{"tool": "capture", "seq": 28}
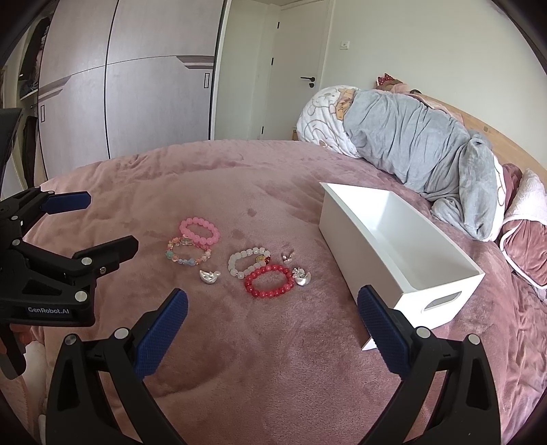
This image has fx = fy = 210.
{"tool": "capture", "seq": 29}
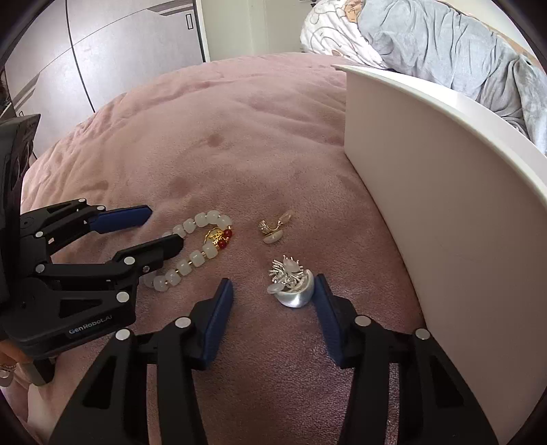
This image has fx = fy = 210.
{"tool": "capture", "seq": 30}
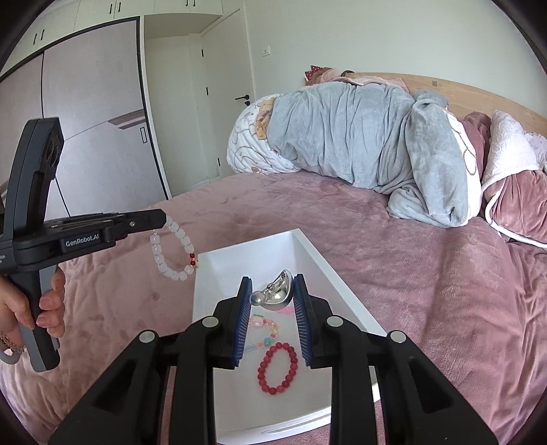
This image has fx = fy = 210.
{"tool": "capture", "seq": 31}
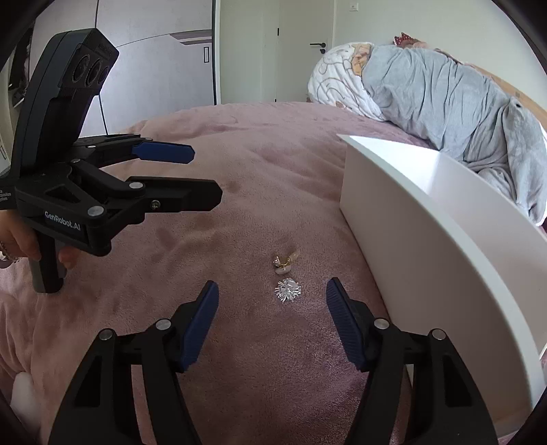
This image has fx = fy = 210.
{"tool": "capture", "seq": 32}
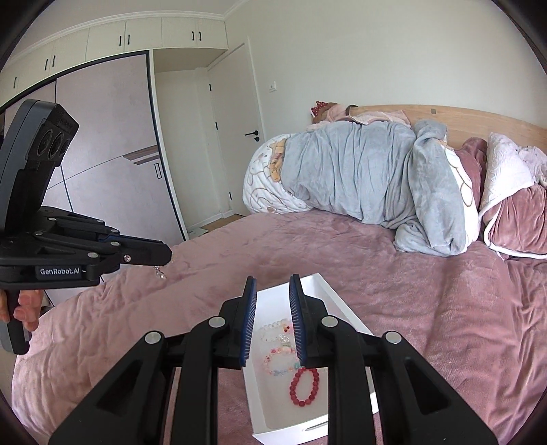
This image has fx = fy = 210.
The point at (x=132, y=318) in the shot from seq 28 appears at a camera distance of 0.198 meters.
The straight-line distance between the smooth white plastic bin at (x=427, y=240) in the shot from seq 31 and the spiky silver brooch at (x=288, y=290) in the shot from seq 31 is 0.111 meters.
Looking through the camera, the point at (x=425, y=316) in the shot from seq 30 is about 0.247 meters away.
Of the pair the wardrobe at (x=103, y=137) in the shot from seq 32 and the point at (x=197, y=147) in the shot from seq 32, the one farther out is the point at (x=197, y=147) in the shot from seq 32.
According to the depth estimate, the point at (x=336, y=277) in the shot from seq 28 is 0.313 meters from the camera.
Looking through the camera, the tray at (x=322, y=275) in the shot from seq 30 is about 0.263 meters away.
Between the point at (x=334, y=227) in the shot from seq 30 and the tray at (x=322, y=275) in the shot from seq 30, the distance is 0.294 meters.
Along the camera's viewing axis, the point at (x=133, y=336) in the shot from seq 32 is 0.393 meters out.
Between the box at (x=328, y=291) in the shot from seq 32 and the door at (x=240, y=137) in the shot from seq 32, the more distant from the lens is the door.
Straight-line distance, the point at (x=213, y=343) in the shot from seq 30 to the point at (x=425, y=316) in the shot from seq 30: 0.334 meters.
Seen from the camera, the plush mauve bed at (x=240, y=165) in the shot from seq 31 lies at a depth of 0.317 meters.
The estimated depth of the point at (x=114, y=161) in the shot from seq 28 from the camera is 0.493 meters.
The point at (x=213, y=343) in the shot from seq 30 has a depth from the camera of 0.069 meters.
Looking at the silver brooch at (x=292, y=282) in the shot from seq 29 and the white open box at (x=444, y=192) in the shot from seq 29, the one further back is the silver brooch.
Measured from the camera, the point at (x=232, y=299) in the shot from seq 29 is 0.109 meters away.
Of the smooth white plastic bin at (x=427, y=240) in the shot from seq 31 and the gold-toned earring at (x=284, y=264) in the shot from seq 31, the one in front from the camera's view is the smooth white plastic bin.
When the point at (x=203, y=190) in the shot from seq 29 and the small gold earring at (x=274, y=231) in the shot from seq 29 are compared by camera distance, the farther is the point at (x=203, y=190) in the shot from seq 29.
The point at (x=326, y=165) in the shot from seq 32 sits 0.829 meters from the camera.
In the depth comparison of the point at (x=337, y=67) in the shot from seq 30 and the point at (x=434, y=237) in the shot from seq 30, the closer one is the point at (x=434, y=237) in the shot from seq 30.
